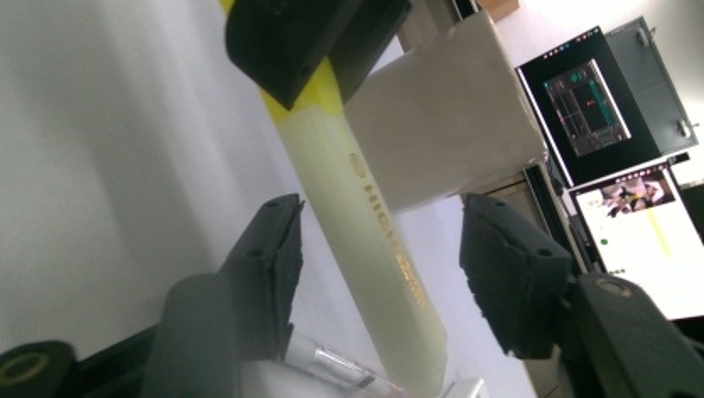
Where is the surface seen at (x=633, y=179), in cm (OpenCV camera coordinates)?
(115.0, -7.9, 148.9)

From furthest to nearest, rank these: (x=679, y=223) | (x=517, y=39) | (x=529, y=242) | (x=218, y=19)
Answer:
(x=517, y=39), (x=679, y=223), (x=218, y=19), (x=529, y=242)

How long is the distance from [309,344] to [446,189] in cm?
11.0

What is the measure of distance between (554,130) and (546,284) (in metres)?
1.83

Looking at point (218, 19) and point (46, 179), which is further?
point (218, 19)

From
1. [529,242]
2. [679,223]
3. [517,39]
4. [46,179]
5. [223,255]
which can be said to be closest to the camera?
[529,242]

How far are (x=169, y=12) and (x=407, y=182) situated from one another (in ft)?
0.45

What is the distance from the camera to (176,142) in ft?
0.45

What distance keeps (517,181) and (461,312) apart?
1.27 m

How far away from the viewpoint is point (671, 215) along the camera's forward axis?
4.691 feet

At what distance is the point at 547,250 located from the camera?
7.2 centimetres

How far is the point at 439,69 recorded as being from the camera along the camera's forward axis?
0.610ft

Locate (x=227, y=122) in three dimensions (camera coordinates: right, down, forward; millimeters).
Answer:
(-55, -34, 161)

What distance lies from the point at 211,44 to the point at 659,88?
421.5 cm

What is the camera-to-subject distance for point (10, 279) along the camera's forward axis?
8.4cm

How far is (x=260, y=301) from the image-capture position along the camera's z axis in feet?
0.23

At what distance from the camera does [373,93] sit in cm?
20.6

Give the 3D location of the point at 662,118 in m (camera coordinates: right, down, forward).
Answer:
(2.757, -0.712, 3.246)

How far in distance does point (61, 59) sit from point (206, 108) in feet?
0.17

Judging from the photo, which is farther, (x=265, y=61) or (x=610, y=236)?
(x=610, y=236)

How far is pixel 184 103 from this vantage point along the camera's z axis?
0.477 ft

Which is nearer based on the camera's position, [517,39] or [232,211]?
[232,211]

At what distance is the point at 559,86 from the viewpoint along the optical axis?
1.60 m
